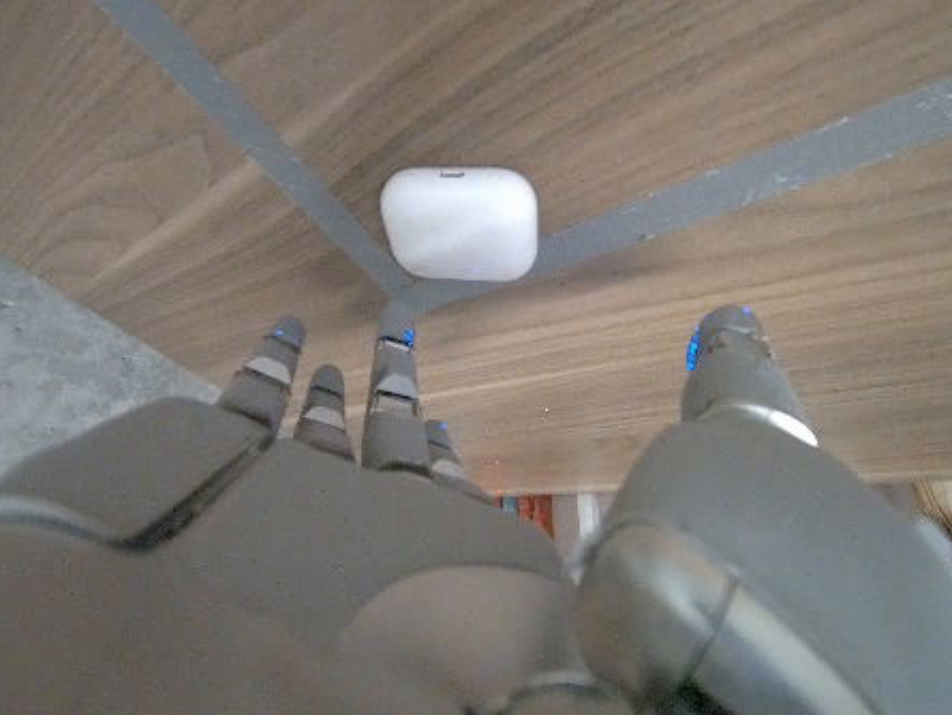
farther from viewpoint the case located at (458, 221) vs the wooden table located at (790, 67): the case
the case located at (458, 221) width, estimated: 3.9 centimetres
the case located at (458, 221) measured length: 5.8 centimetres
